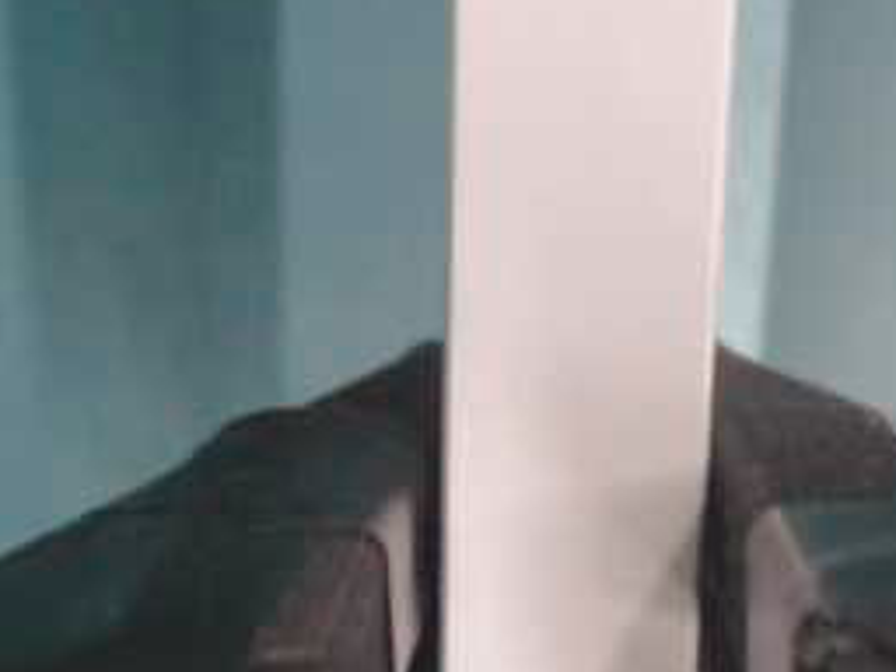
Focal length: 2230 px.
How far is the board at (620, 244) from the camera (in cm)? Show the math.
Physical size ≈ 1.5 cm
Opposite edges: (454, 241), (723, 247)
Size in pixels = √((723 − 454)² + (247 − 241)²) = 269 px
Depth = focal length × physical size ÷ size in pixels = 2230 × 1.5 ÷ 269 = 12.4 cm
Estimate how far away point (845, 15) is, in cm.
27.7
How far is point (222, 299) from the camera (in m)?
0.29
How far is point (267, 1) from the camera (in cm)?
27.7
